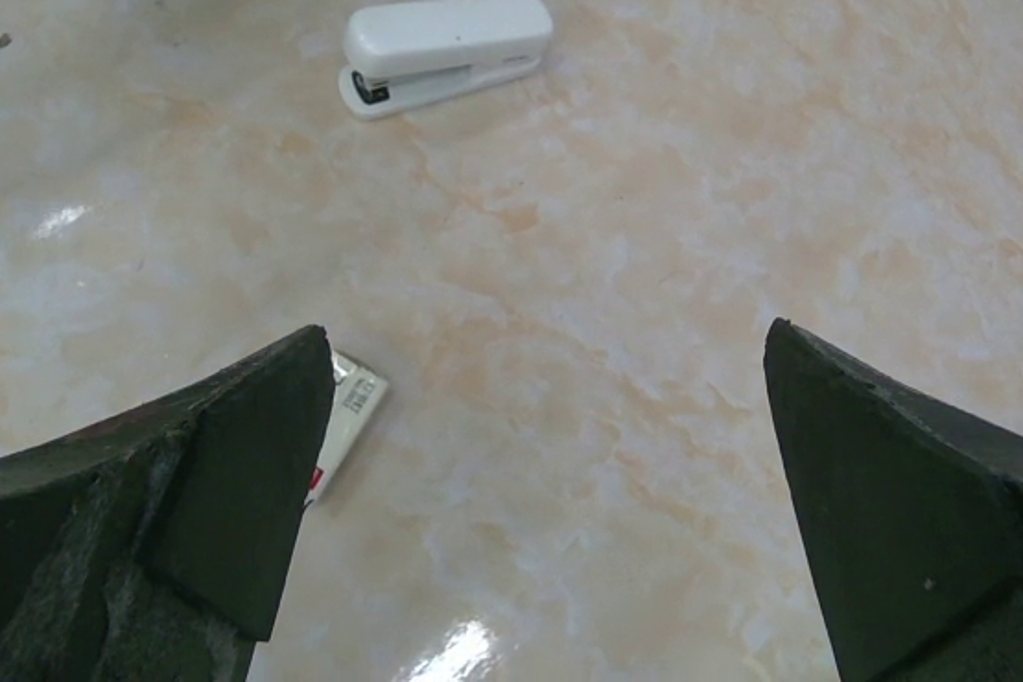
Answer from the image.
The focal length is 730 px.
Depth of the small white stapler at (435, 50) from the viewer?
It's 323 mm away.

